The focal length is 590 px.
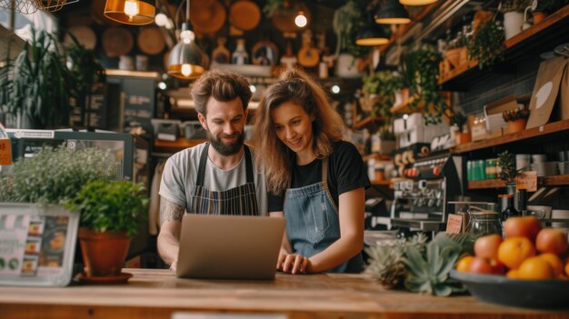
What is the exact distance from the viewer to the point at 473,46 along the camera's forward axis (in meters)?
4.23

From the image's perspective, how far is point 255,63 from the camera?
9.36 m

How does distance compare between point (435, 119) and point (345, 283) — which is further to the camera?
point (435, 119)

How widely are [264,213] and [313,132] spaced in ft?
1.40

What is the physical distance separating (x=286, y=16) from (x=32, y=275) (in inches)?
317

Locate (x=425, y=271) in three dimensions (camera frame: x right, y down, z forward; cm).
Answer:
(40, 31, 166)

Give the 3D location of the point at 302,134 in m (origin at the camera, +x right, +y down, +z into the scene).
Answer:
(0.07, -0.10, 2.49)

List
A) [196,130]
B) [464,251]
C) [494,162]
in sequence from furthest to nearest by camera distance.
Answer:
1. [196,130]
2. [494,162]
3. [464,251]

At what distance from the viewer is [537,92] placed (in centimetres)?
379

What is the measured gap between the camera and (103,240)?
67.9 inches

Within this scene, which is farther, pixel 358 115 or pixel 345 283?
pixel 358 115

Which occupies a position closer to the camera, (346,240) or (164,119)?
(346,240)

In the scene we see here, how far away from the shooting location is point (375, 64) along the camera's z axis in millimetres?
7195

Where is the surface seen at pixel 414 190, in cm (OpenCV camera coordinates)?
(115, 27, 521)

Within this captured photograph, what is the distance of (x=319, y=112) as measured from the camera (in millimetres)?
2609

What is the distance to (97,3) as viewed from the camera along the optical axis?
27.1ft

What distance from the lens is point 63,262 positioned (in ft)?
5.54

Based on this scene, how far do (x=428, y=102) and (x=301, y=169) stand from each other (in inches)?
118

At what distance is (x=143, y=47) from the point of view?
30.7 ft

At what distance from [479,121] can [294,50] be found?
5619mm

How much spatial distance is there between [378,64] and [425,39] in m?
1.34

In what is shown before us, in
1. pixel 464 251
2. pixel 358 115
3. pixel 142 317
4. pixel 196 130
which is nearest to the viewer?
pixel 142 317

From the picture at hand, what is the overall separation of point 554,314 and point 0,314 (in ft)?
4.39
